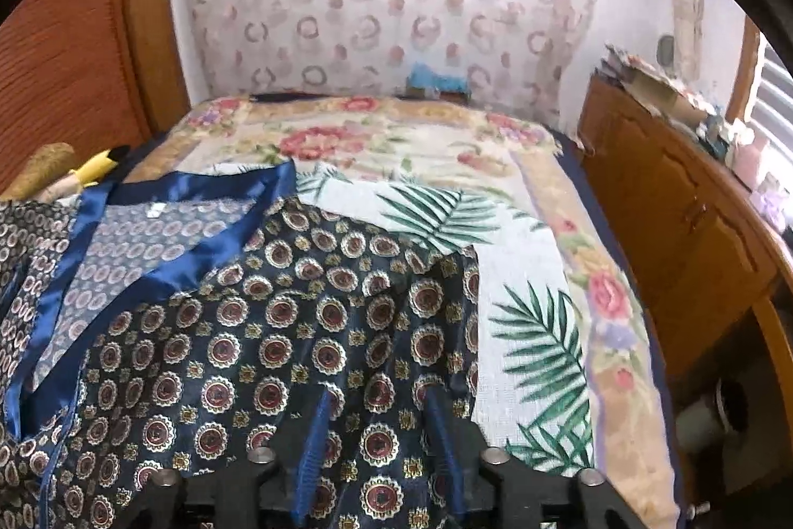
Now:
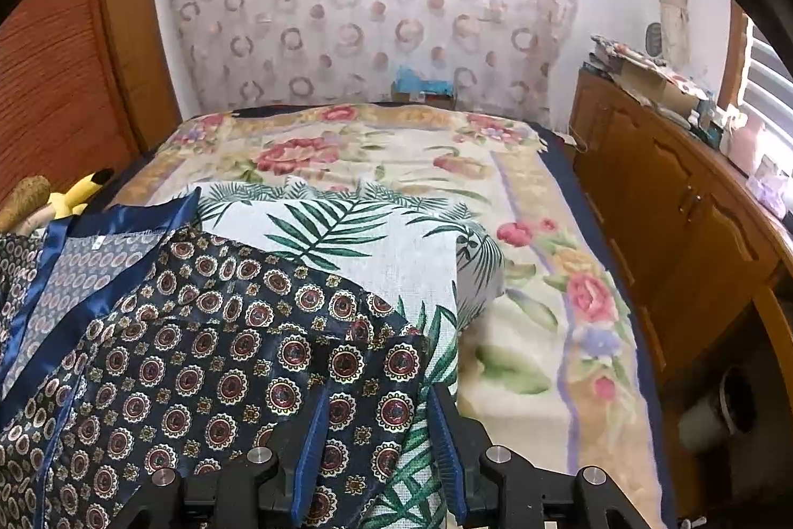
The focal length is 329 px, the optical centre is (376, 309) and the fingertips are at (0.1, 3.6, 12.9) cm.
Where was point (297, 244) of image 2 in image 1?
[419, 226]
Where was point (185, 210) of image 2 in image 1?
[284, 180]
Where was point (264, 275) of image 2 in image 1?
[405, 255]
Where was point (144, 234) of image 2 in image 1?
[223, 202]
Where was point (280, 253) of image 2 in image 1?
[406, 234]
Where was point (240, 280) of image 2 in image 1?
[378, 257]
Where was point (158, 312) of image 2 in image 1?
[273, 285]
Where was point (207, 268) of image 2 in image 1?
[325, 243]
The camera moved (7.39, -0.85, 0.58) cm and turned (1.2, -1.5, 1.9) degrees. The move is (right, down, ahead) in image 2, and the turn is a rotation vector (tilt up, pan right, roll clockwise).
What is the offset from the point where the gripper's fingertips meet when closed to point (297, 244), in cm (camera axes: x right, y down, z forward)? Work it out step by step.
Same point in image 1: (419, 226)
Lens distortion: small
With the camera's turn undone = (419, 226) rotated by (-1.2, 1.5, -1.9) degrees = (425, 231)
Disparity in x = 425 - 297 = 128 px
Pixels from centre = 425 - 376 = 49 px
Depth = (focal length * move right - pixels from centre * move ahead) / disparity = (329 * 7.39 - 49 * 0.58) / 128 = (2431.31 - 28.42) / 128 = 2402.89 / 128 = 18.8 cm
Right of the camera ≈ -4.7 cm
Down from the camera ≈ -3.9 cm
From the fingertips = (right, down, depth) - fingertips = (-4.7, -3.9, 18.8) - (0.1, 3.6, 12.9) = (-4.8, -7.5, 5.9) cm
Between the fingers? no
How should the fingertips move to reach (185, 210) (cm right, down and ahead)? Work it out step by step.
Same point in image 1: (284, 180)
Lens distortion: too large to triangulate
Estimated depth ≈ 18.8 cm
Right of the camera ≈ -12.9 cm
Down from the camera ≈ -6.7 cm
From the fingertips = (right, down, depth) - fingertips = (-12.9, -6.7, 18.8) - (0.1, 3.6, 12.9) = (-13.0, -10.3, 5.9) cm
Between the fingers? no
